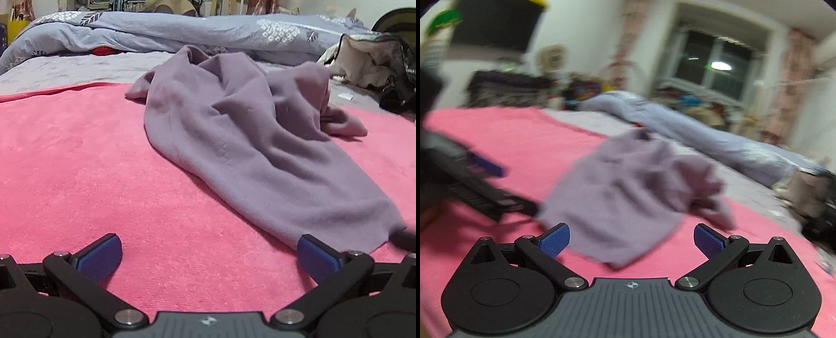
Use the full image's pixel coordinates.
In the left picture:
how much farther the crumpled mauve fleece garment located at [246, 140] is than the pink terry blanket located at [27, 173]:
5.8 centimetres
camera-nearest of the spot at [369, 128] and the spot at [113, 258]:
the spot at [113, 258]
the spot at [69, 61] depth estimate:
73.9 centimetres
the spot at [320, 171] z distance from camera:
24.3 centimetres
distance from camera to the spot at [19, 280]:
6.9 centimetres
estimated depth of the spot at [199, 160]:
23.3 centimetres
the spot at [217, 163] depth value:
23.6 centimetres
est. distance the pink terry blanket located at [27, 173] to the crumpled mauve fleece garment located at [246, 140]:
20.5 centimetres
